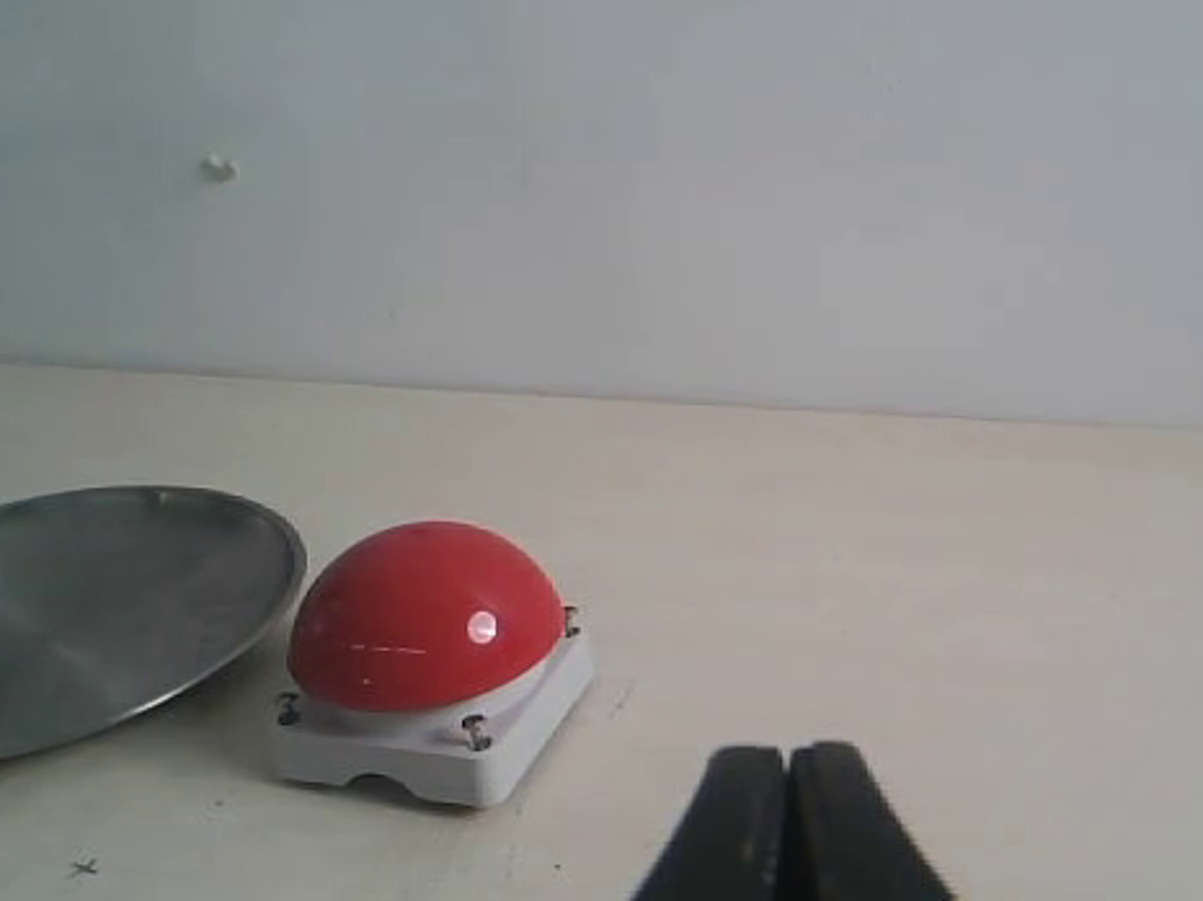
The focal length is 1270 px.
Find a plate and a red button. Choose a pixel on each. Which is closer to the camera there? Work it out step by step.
Plate: at (107, 600), depth ≈ 53.7 cm
Red button: at (427, 618), depth ≈ 40.6 cm
Compare the depths: 40.6 < 53.7
Closer: red button
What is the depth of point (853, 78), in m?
0.617
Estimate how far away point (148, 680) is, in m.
0.484
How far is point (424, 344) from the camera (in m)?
0.735
